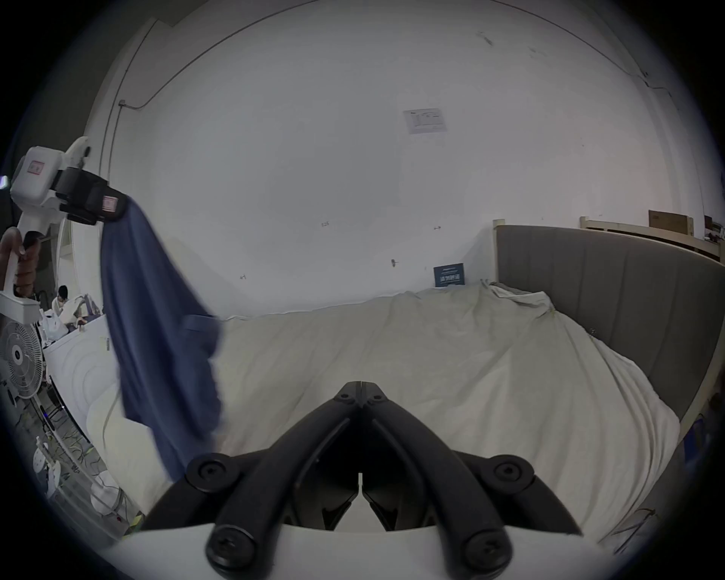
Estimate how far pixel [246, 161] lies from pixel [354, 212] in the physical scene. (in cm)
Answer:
80.2 centimetres
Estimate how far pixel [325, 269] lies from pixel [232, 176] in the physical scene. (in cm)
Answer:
90.2 centimetres
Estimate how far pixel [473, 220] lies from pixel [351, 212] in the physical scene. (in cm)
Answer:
69.1 centimetres
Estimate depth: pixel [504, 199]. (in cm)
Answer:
100.4 centimetres
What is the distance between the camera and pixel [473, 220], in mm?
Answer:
1064 millimetres
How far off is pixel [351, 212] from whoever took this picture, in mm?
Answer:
1126 millimetres
